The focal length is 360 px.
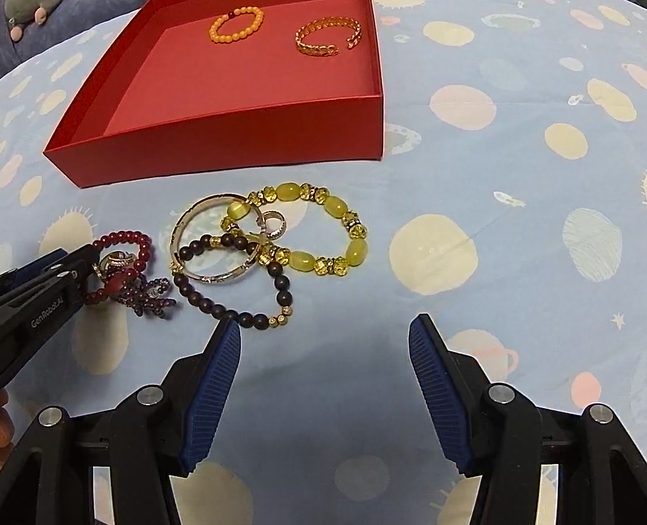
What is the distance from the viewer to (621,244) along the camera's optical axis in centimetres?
16.5

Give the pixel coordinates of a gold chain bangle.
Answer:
(327, 37)

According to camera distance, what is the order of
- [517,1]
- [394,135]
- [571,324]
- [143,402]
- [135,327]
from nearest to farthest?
[143,402], [571,324], [135,327], [394,135], [517,1]

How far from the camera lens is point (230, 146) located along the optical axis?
202 mm

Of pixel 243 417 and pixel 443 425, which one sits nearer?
pixel 443 425

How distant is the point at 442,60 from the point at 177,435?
297 mm

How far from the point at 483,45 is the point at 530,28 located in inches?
3.11

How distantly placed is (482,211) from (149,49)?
0.367 metres

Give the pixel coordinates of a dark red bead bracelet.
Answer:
[131,243]

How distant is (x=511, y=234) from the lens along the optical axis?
18.0 centimetres

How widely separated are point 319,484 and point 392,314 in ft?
0.295

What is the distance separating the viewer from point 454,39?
0.259 meters

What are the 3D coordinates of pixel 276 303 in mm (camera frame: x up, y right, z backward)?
(-21, -24, -184)

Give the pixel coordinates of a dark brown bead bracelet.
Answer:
(230,304)

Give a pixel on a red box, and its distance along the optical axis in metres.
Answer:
(230, 134), 0.192 metres

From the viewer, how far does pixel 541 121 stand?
0.210m

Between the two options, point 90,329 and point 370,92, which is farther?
point 370,92

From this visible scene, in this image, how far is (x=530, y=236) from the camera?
17.8 cm

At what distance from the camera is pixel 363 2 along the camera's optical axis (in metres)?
0.297

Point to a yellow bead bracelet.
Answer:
[317, 229]

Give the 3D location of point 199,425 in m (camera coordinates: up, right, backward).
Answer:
(-0.039, -0.029, -0.076)

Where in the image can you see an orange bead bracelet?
[236,25]

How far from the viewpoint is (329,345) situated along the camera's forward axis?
17.2 cm
